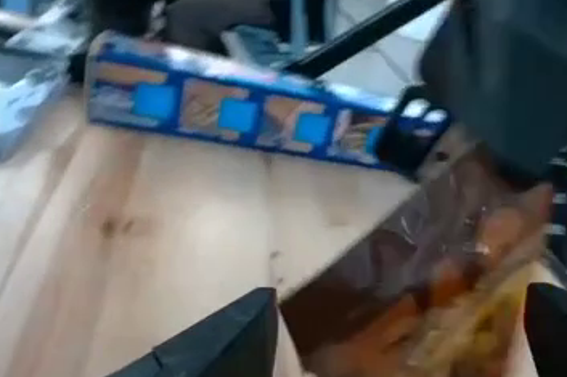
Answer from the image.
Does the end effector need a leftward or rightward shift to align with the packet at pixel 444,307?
right
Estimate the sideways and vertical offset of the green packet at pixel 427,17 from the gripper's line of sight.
This photo doesn't show any green packet.
